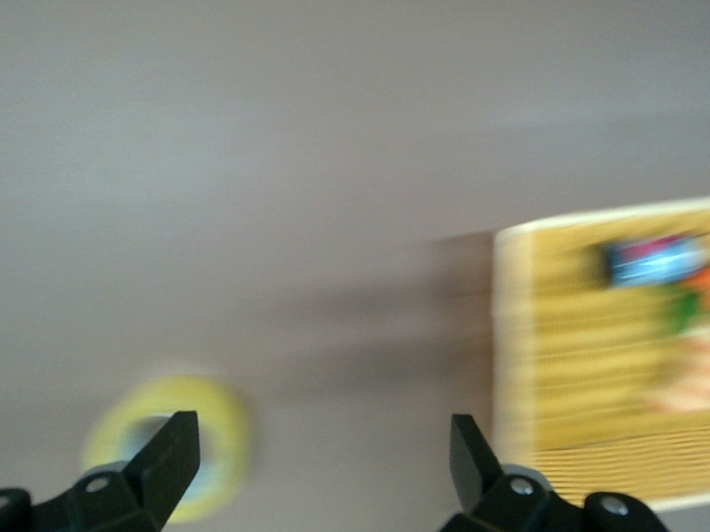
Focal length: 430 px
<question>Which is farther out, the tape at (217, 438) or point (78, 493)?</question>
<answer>tape at (217, 438)</answer>
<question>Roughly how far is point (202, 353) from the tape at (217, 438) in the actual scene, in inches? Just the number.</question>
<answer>3.2</answer>
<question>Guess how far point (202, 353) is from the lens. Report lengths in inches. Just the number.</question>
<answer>15.3</answer>
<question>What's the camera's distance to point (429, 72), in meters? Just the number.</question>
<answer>0.393</answer>
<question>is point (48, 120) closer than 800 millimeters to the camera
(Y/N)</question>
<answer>Y</answer>
